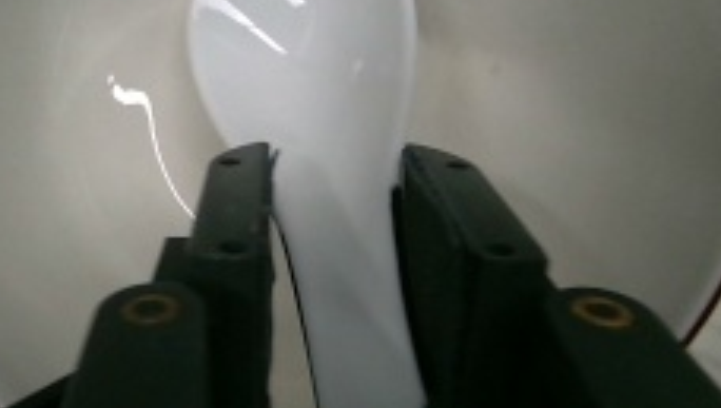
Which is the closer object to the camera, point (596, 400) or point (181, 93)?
point (596, 400)

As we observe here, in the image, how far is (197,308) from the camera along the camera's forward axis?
7.0 cm

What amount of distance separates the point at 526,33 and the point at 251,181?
0.302 ft

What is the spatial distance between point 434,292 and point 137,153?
9.1 cm

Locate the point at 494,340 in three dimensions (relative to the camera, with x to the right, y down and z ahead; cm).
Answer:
(1.5, 1.5, 7.9)

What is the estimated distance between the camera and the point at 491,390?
8.1 cm

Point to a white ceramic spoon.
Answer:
(320,68)

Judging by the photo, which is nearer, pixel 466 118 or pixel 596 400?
pixel 596 400

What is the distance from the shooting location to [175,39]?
0.489ft

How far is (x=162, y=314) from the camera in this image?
0.225 feet

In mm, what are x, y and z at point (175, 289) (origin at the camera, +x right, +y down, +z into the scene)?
(-20, 9, 72)

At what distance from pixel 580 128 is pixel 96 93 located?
0.355 feet

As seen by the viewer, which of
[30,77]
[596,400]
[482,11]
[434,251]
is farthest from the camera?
[482,11]

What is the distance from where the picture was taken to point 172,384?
60 millimetres

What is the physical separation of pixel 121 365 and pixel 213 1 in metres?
0.096

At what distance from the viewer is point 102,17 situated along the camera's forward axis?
0.145 metres

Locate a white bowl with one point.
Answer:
(589, 4)

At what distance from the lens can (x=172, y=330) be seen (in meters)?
0.067

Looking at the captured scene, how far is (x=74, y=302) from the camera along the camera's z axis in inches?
5.50
